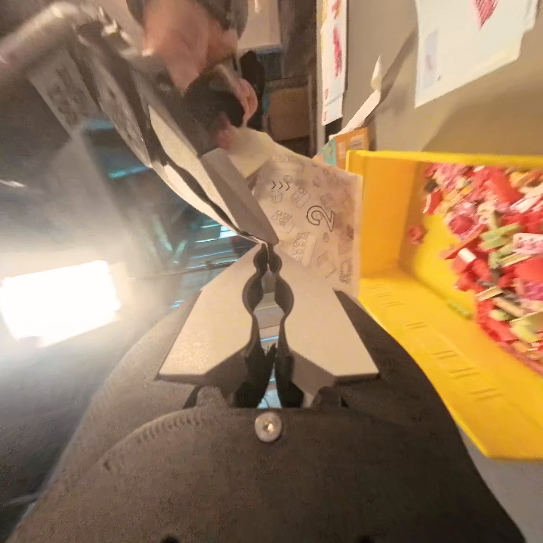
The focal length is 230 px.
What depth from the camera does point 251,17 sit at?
3.013m

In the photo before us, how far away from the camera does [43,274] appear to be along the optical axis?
76.1 cm

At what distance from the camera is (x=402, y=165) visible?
324 mm

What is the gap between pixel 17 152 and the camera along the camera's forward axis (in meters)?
0.130

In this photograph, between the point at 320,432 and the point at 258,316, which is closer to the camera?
the point at 320,432

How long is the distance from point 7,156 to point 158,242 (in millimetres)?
4763

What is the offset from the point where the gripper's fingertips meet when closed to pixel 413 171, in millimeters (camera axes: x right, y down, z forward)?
(206, -130, 178)

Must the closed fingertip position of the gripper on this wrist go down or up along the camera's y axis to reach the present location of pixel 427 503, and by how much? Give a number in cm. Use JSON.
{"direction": "down", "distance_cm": 5.6}

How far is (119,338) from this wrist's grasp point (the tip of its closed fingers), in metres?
3.536

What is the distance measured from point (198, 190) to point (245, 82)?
9.1cm

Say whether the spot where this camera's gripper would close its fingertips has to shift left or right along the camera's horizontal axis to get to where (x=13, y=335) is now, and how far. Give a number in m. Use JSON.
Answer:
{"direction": "left", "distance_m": 0.805}

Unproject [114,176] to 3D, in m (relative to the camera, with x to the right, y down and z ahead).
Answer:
(-2.431, -1.474, 3.519)

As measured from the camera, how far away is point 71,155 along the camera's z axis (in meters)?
2.353

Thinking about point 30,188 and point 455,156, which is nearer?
point 455,156

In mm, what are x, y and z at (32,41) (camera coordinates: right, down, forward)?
(-130, -125, 124)

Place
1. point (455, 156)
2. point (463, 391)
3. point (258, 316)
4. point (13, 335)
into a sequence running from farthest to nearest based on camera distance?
point (258, 316) → point (13, 335) → point (463, 391) → point (455, 156)

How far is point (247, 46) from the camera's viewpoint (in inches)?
123.63

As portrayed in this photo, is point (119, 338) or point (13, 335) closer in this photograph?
point (13, 335)

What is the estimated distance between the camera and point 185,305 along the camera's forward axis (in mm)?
88

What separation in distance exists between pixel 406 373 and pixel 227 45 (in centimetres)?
21.5

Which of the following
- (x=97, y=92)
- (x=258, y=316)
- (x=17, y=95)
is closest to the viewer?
(x=17, y=95)

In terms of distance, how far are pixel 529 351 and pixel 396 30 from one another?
43.8 centimetres

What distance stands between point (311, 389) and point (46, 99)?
207 mm

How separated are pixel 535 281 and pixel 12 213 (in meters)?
3.141

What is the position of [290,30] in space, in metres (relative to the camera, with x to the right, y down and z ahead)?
(0.232, -2.893, 2.734)

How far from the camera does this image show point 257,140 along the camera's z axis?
150 millimetres

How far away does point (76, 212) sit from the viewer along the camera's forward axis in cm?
263.3
